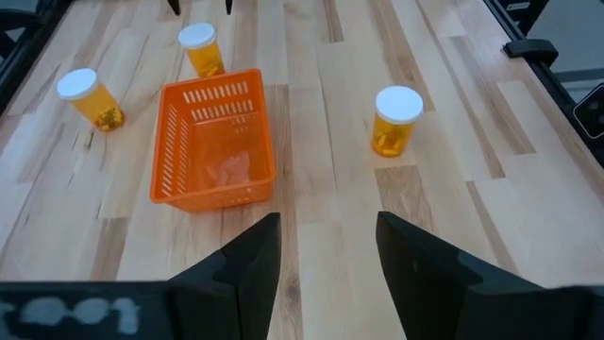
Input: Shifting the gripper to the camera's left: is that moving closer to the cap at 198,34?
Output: Yes.
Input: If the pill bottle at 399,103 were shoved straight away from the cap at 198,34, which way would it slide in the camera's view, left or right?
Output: Right.
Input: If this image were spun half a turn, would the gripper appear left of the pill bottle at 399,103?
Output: No.
